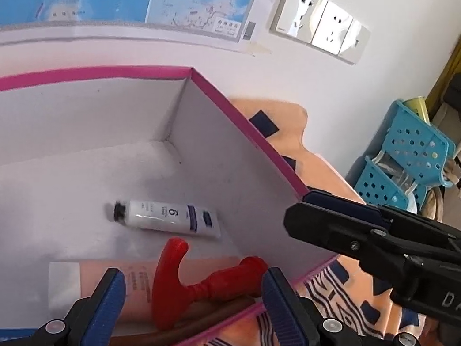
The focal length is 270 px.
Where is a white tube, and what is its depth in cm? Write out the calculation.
Location: (187, 219)
Opposite edges: (114, 210), (218, 223)
Apparent size = sqrt((218 - 114)**2 + (223 - 210)**2) = 105 px
True size ~ 10.2 cm
Distance = focal length * true size / apparent size = 270 * 10.2 / 105 = 26.2 cm
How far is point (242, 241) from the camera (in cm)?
25.9
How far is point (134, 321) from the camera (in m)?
0.179
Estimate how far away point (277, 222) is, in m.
0.217
